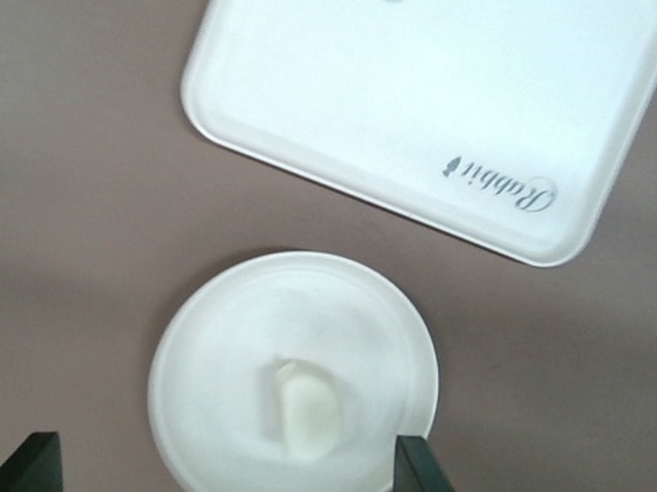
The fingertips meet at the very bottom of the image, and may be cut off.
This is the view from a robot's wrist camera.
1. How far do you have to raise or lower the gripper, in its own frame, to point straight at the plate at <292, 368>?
37 millimeters down.
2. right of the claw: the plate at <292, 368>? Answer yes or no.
Yes.
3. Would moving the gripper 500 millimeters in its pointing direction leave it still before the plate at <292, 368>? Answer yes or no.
No.
